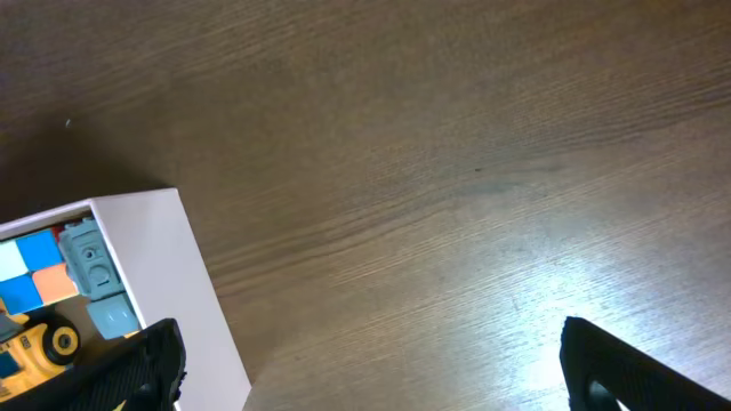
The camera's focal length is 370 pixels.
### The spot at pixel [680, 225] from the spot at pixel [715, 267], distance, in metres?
0.053

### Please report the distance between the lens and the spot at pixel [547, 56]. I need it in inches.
12.1

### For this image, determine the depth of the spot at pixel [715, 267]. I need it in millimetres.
333

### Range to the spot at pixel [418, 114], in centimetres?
30.7

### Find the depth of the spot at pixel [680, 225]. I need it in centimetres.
32.8

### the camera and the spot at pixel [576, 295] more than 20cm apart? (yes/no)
Yes

